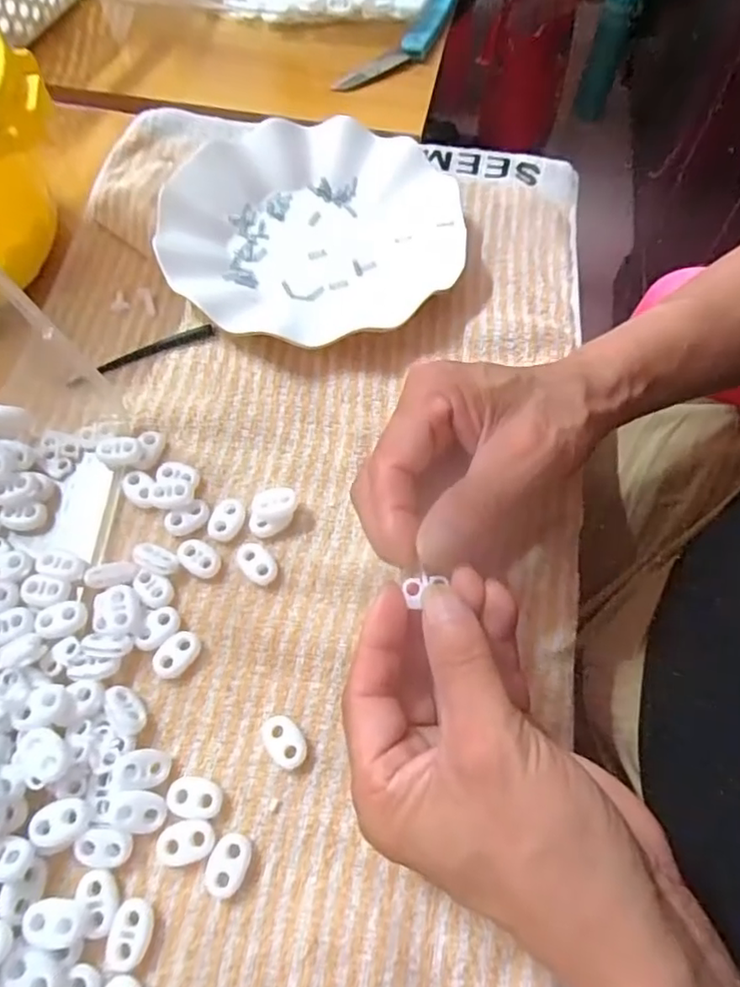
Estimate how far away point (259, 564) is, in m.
0.30
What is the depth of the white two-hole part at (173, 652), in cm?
27.8
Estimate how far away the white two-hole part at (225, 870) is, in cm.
24.4
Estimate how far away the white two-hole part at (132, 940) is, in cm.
23.3
